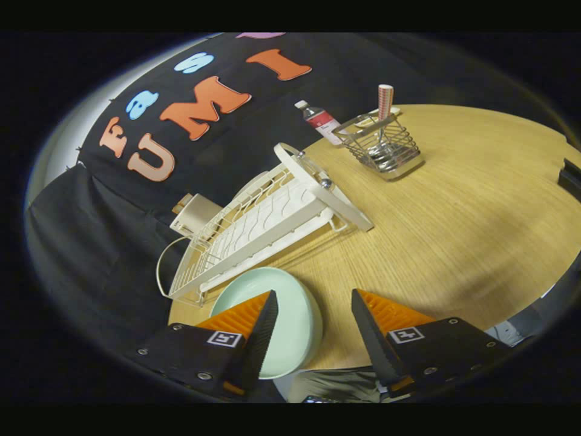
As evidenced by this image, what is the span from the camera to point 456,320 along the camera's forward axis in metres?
0.059

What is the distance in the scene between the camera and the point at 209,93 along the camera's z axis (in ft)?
1.982

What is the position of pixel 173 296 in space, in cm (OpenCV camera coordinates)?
(-25.4, 18.6, 33.7)

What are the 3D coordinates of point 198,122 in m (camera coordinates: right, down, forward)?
(-0.399, -0.466, 0.684)

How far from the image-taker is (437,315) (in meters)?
0.091

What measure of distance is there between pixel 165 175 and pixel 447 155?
3.486 feet

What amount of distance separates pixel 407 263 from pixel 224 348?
150mm

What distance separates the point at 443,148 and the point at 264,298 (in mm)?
296

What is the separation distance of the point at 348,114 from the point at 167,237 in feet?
3.816

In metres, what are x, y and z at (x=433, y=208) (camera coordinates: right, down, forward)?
(0.136, -0.012, 0.154)

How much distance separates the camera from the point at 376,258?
0.169 metres

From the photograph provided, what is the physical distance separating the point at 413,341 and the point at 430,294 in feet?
0.234

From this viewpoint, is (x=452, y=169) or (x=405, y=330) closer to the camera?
(x=405, y=330)

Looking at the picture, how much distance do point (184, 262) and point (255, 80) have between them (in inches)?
29.74

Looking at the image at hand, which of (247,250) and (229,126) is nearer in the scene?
(247,250)

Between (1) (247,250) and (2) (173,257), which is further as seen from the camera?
(2) (173,257)

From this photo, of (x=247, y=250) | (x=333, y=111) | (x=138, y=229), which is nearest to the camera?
(x=247, y=250)

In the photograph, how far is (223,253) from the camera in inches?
15.73

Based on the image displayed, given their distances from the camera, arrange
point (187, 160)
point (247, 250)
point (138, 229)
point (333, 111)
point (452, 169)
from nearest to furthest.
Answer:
1. point (452, 169)
2. point (247, 250)
3. point (333, 111)
4. point (187, 160)
5. point (138, 229)

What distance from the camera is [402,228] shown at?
169mm

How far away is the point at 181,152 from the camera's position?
76.7cm

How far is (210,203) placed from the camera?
2.497 feet

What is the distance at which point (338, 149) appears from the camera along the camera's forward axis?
482 mm
